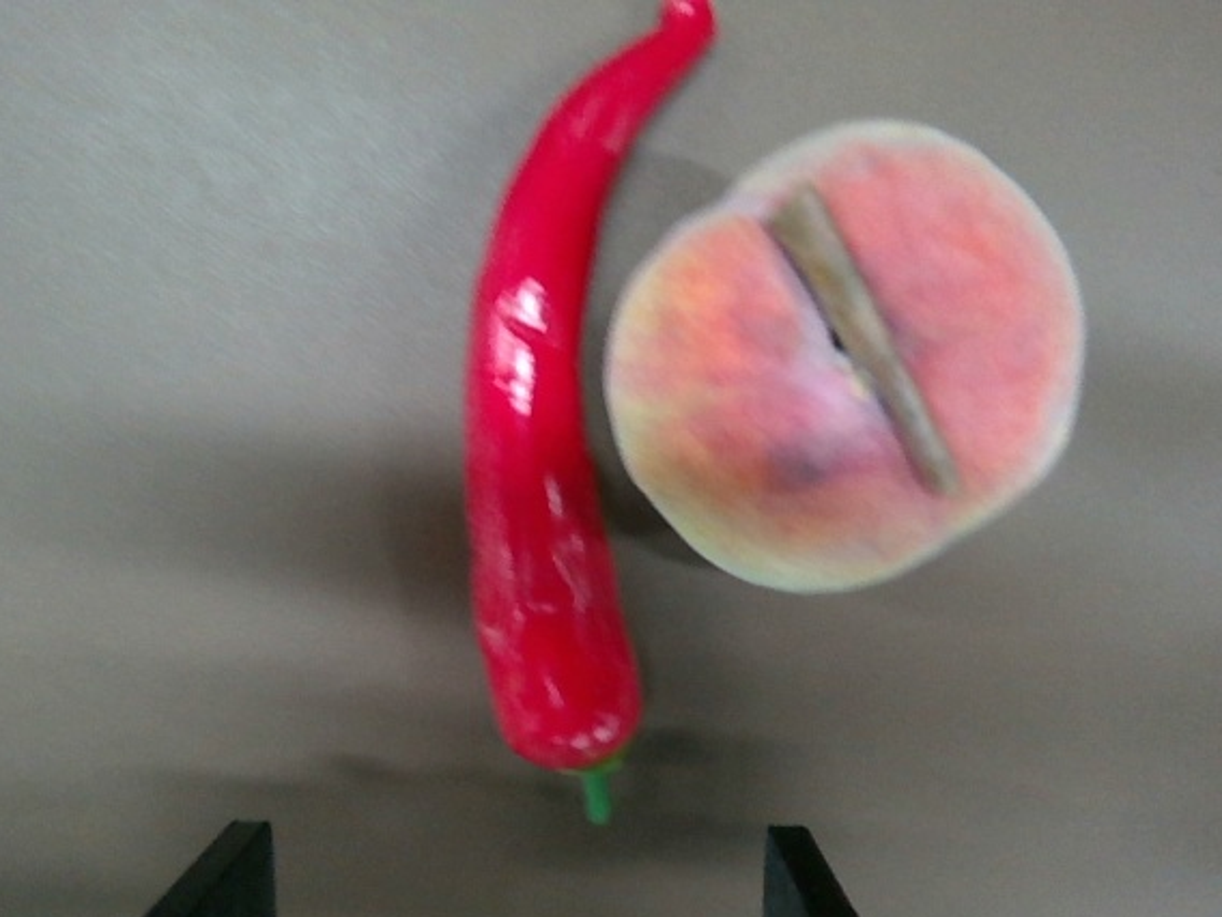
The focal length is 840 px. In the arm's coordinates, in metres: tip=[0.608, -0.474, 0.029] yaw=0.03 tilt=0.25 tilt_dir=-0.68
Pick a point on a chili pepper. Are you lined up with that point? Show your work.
Chili pepper: at (547, 608)
Going straight down, the gripper lands at: (505, 763)
Error right in the picture ~ 0.007 m
Error up in the picture ~ 0.046 m
Picture right, in the arm's axes = (cos(yaw), sin(yaw)) = (cos(0.03), sin(0.03)) = (1.000, 0.030)
Picture up, in the arm's axes = (-sin(yaw), cos(yaw)) = (-0.030, 1.000)
Move = error right * picture right + error up * picture up = 0.007 * (1.000, 0.030) + 0.046 * (-0.030, 1.000) = (0.006, 0.046) m
Target = tip + move = (0.608, -0.474) + (0.006, 0.046) = (0.614, -0.428) m
Distance to move = sqrt(0.006**2 + 0.046**2) = 0.046 m
Lined up (within 0.02 m)? 0.046 >= 0.02, so no
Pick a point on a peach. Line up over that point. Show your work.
Peach: at (810, 474)
Going straight down, the gripper lands at: (505, 763)
Error right in the picture ~ 0.043 m
Error up in the picture ~ 0.077 m
Picture right, in the arm's axes = (cos(yaw), sin(yaw)) = (cos(0.03), sin(0.03)) = (1.000, 0.030)
Picture up, in the arm's axes = (-sin(yaw), cos(yaw)) = (-0.030, 1.000)
Move = error right * picture right + error up * picture up = 0.043 * (1.000, 0.030) + 0.077 * (-0.030, 1.000) = (0.041, 0.078) m
Target = tip + move = (0.608, -0.474) + (0.041, 0.078) = (0.649, -0.396) m
Distance to move = sqrt(0.041**2 + 0.078**2) = 0.088 m
Lined up to begin with (within 0.02 m)? 0.088 >= 0.02, so no
